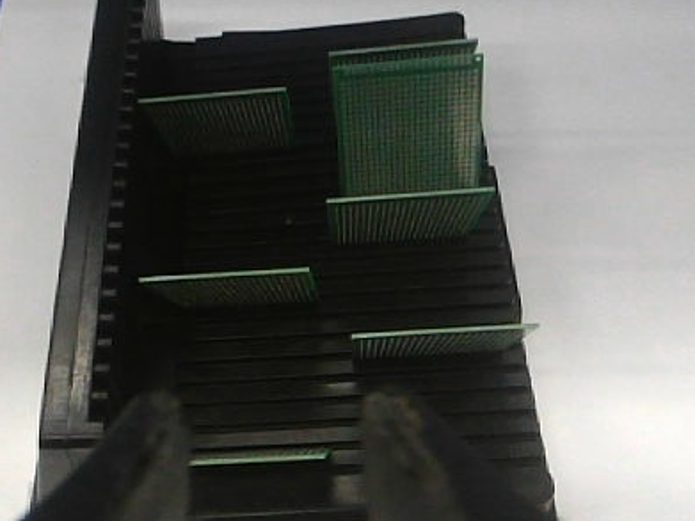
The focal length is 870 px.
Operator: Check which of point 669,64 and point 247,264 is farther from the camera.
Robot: point 669,64
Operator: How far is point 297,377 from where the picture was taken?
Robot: around 0.351 m
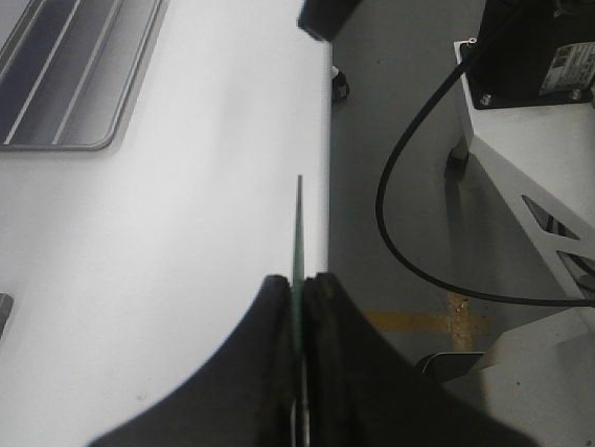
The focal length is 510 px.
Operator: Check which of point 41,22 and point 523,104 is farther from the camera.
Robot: point 41,22
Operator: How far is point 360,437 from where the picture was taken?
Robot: around 0.063 m
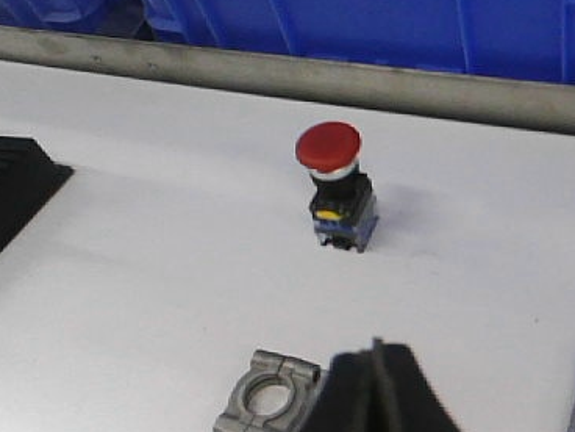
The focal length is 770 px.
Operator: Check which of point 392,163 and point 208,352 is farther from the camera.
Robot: point 392,163
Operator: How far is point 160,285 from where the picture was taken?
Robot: around 0.495 m
